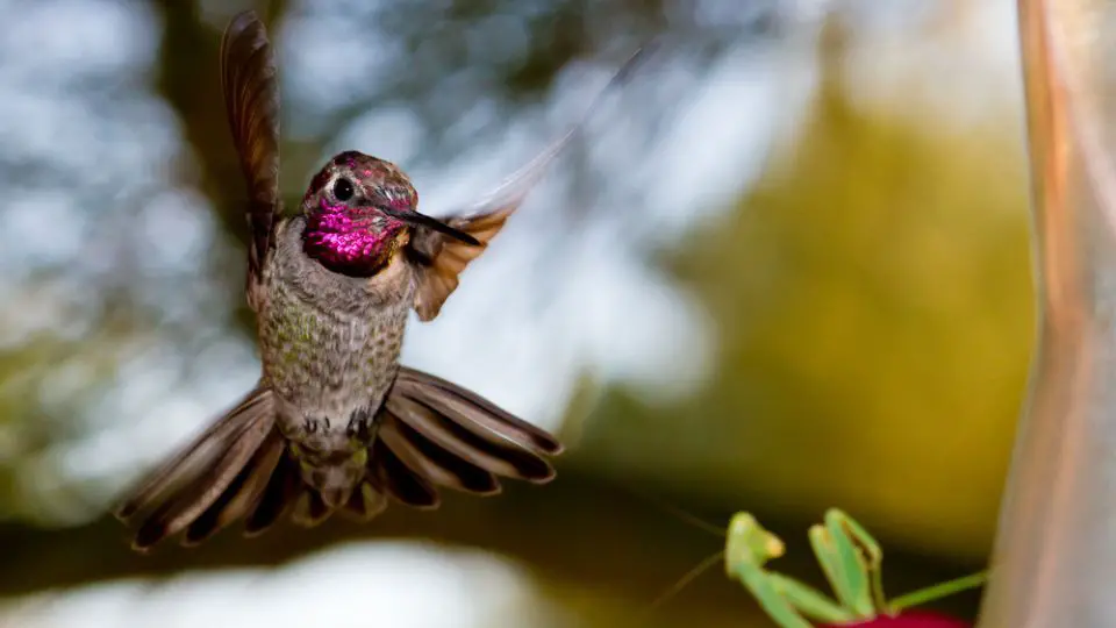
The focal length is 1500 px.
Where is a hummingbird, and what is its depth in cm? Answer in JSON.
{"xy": [342, 345], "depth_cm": 24.2}
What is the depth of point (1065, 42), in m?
0.246
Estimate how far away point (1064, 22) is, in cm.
24.6
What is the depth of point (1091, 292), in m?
0.246
